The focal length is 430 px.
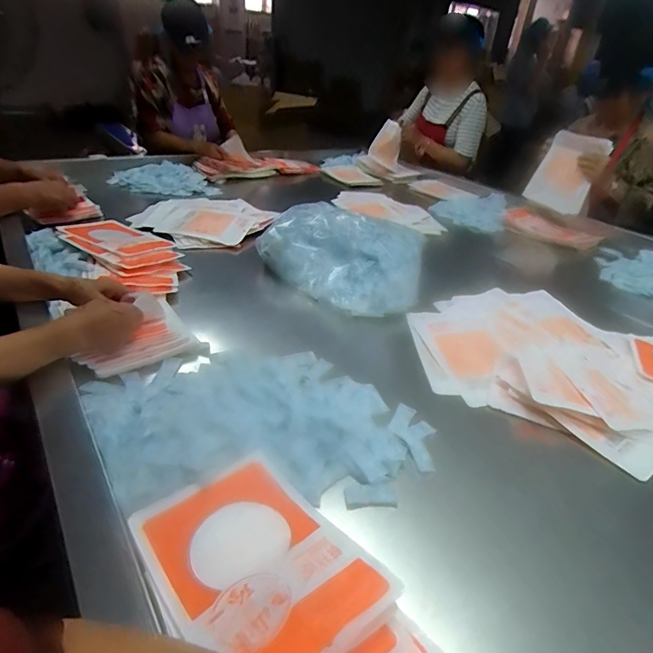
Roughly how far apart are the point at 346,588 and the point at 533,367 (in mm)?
526

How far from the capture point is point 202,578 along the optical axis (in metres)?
0.415

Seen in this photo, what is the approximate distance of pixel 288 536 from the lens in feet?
1.477

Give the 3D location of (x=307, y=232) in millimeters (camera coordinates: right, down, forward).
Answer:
(-46, -225, 1033)

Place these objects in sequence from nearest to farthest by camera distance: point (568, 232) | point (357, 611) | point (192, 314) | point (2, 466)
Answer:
point (357, 611)
point (2, 466)
point (192, 314)
point (568, 232)

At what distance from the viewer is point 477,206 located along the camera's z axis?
1680 mm

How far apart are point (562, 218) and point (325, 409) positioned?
1.364 meters

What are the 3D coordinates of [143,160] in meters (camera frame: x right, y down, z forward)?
(-0.688, -0.623, 1.620)

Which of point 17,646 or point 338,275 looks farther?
point 338,275

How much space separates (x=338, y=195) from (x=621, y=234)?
0.996 meters

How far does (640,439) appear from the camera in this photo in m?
0.656

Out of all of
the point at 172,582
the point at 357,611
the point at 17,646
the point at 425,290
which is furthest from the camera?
the point at 425,290

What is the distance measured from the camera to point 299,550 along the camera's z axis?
0.435 metres

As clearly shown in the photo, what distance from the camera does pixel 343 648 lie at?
0.341 meters

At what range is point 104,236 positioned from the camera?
3.427 feet

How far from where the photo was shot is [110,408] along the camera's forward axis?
23.72 inches

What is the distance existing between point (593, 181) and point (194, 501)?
62.92 inches

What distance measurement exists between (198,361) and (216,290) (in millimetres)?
287

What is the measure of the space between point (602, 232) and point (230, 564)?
1.568 m

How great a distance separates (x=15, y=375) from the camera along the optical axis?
1.795 ft

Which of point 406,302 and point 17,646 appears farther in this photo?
point 406,302

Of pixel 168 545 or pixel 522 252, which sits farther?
pixel 522 252

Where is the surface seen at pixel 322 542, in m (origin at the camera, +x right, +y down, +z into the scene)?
(-0.004, 0.222, 0.442)
